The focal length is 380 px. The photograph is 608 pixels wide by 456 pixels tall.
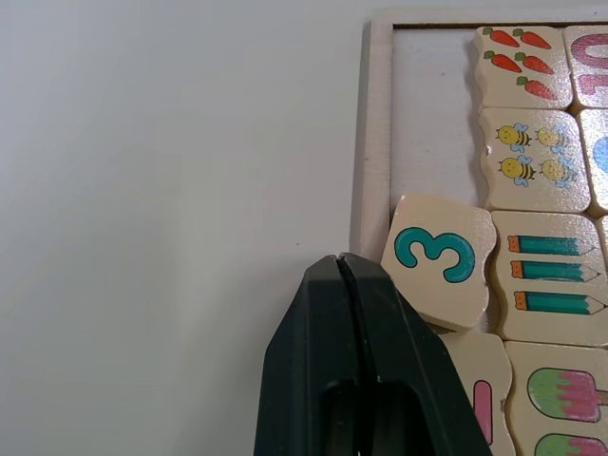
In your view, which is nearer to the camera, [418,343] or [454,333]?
[418,343]

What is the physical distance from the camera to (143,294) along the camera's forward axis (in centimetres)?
11.6

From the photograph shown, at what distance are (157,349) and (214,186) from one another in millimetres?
55

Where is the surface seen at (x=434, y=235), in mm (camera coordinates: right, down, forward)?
(37, 2, 106)

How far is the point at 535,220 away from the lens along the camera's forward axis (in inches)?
4.22

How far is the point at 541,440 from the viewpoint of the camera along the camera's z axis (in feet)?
0.28

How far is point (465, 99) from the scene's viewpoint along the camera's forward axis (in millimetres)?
130

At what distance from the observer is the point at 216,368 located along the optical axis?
104 mm

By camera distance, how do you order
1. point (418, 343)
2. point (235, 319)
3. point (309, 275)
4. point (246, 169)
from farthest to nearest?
point (246, 169), point (235, 319), point (309, 275), point (418, 343)

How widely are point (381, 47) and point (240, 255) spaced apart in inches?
3.87

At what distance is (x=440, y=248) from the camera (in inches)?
4.08

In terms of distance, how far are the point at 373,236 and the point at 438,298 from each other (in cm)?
2.7

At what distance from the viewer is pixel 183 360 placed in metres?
0.11

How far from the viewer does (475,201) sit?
11.4 centimetres

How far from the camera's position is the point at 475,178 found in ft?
0.38

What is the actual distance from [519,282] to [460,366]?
2.8 centimetres

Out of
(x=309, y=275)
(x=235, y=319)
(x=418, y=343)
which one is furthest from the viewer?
(x=235, y=319)

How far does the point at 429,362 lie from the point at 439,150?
81 mm

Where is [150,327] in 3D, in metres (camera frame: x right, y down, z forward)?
(-0.046, 0.029, 0.111)

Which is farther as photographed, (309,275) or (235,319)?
(235,319)

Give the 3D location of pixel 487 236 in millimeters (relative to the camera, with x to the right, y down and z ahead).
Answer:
(52, 2, 105)

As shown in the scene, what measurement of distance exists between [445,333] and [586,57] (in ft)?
0.36
